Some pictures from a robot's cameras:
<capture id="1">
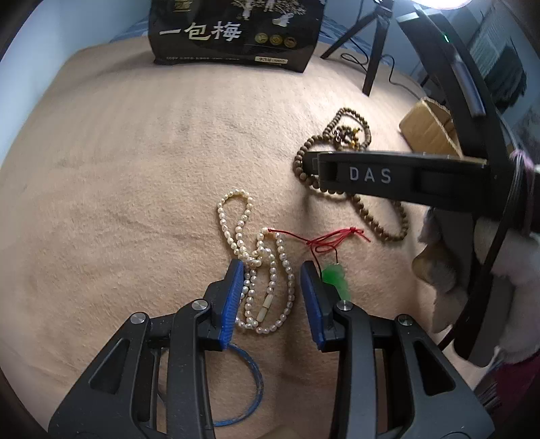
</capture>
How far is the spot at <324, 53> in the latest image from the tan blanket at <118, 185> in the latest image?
Roughly 42.6 cm in a straight line.
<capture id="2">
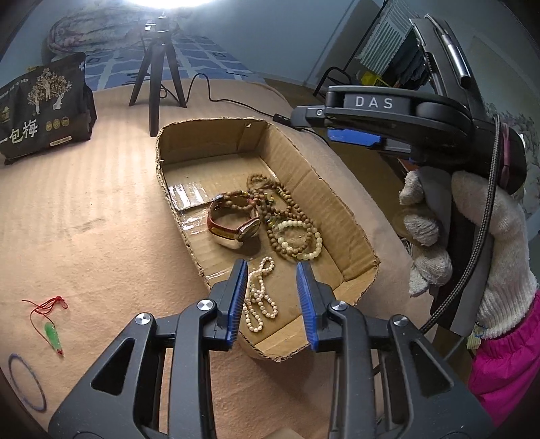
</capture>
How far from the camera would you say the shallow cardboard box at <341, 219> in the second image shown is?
Approximately 24.3 cm.
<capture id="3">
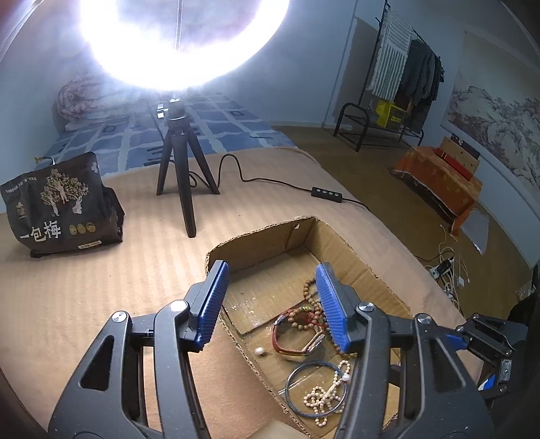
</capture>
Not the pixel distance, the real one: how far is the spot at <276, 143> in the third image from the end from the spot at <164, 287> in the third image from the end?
Roughly 14.3 cm.
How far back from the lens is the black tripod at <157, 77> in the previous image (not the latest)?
23.8 cm or so.
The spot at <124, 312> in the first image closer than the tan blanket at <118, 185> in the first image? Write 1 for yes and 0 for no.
1
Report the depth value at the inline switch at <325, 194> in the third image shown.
43.2 cm or so.
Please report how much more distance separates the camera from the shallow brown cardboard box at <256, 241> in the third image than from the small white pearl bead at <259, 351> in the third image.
The shallow brown cardboard box at <256, 241> in the third image is 6.2 cm farther back.
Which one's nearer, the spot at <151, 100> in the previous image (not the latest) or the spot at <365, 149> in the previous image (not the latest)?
It's the spot at <151, 100> in the previous image (not the latest).
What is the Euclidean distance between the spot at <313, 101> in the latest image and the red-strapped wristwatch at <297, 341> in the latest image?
About 200.9 cm.
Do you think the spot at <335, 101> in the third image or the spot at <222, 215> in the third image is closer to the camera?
It looks like the spot at <222, 215> in the third image is nearer.
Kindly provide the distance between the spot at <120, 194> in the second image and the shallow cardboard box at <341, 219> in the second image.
It comes to 27.2 cm.
